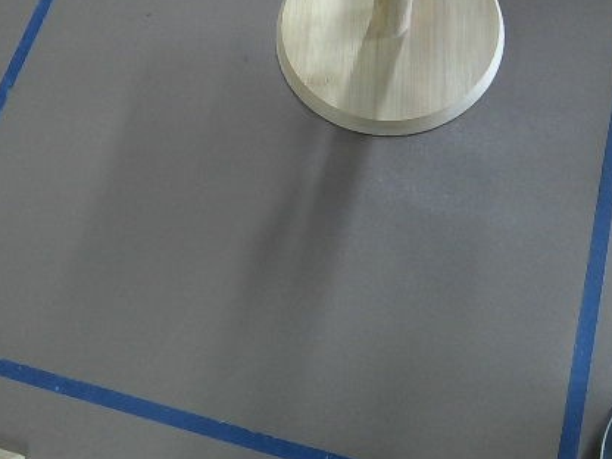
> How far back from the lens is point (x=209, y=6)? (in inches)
18.7
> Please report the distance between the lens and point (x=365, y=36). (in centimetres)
44.9
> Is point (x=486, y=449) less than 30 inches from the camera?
yes
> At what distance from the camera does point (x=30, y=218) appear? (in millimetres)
433
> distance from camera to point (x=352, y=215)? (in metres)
0.423
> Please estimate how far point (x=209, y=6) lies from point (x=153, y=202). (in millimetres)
149
